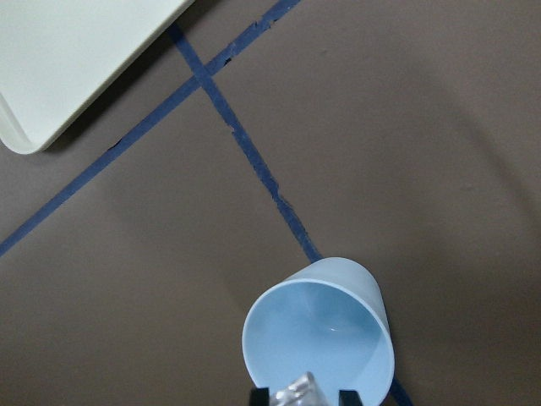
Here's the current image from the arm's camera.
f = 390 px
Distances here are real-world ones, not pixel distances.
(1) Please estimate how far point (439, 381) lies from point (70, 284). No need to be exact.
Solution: 31 centimetres
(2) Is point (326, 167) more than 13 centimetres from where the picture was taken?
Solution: Yep
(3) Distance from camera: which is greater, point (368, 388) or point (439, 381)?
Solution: Point (439, 381)
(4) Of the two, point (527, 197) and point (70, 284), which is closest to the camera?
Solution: Point (527, 197)
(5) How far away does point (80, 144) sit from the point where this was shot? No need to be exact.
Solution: 32 centimetres
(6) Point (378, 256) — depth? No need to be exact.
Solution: 26 centimetres
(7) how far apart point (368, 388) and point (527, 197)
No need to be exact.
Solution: 14 centimetres
